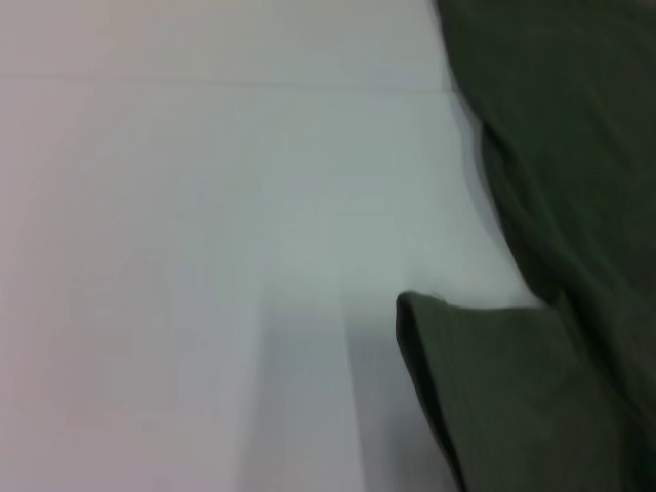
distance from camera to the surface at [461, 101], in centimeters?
~36 cm
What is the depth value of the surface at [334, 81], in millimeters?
~356 mm
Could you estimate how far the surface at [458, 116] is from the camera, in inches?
~14 in
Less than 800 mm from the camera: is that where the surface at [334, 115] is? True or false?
True
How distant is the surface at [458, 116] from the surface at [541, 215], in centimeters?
~9 cm
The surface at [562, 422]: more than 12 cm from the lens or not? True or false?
True
